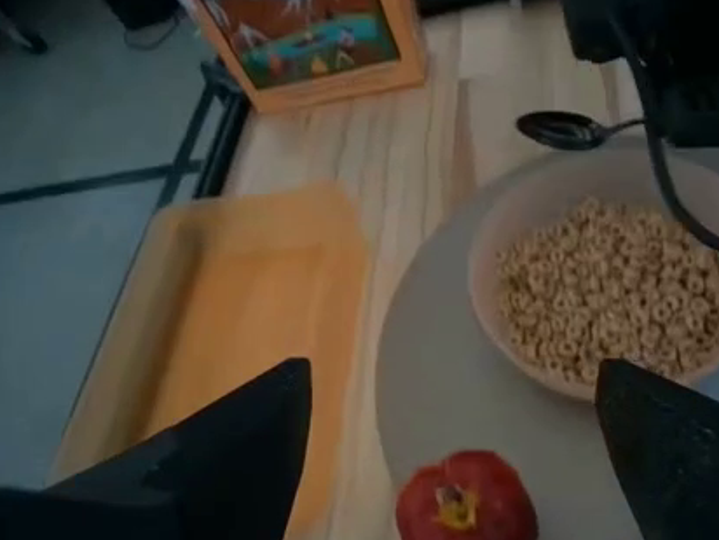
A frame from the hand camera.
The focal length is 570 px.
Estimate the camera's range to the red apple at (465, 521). Approx. 26.0 cm
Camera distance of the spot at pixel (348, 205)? Approx. 46.3 cm
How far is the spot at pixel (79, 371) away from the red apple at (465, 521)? Approx. 175.5 cm
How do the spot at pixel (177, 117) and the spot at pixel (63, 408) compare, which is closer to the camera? The spot at pixel (63, 408)
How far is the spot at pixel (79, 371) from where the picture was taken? Approx. 176.4 cm
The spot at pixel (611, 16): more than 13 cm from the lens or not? Yes
